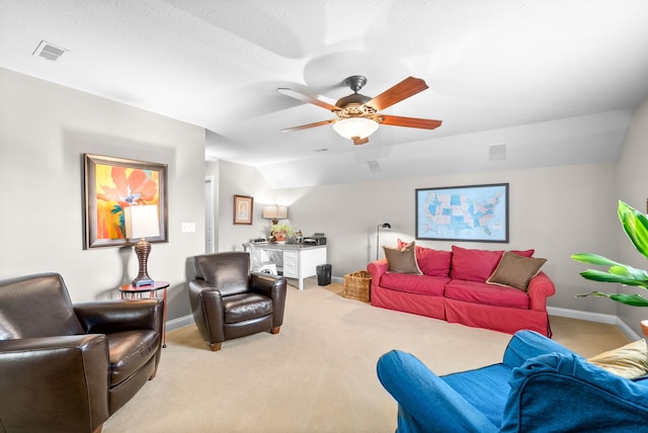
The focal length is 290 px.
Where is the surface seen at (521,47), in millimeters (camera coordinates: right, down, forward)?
(1317, -1129, 1915)

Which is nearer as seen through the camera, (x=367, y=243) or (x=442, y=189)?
(x=442, y=189)

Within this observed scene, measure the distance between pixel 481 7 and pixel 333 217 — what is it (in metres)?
4.56

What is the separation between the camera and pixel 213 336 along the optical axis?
2.73 meters

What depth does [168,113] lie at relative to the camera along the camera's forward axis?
321 cm

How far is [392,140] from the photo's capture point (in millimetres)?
4168

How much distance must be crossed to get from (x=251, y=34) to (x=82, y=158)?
2.09 meters

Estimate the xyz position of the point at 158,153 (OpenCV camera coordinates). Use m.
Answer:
(-1.87, -0.71, 3.25)

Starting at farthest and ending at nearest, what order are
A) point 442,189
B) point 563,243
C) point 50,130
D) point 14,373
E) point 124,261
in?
1. point 442,189
2. point 563,243
3. point 124,261
4. point 50,130
5. point 14,373

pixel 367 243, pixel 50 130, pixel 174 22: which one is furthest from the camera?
pixel 367 243

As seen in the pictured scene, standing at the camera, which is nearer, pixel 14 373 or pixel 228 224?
pixel 14 373

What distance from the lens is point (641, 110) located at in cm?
282

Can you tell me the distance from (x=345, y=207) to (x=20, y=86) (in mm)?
4576

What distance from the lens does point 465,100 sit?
2797 millimetres

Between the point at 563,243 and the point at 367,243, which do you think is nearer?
the point at 563,243

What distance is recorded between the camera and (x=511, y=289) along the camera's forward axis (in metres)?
3.32

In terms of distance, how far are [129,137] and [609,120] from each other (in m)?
5.16

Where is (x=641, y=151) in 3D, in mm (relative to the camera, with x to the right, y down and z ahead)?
(3113, -641, 2822)

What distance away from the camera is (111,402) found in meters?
1.68

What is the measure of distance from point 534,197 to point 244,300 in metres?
4.05

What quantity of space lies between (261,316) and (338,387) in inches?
45.8

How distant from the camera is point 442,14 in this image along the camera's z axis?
5.32ft

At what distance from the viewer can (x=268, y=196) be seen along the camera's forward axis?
6598 millimetres
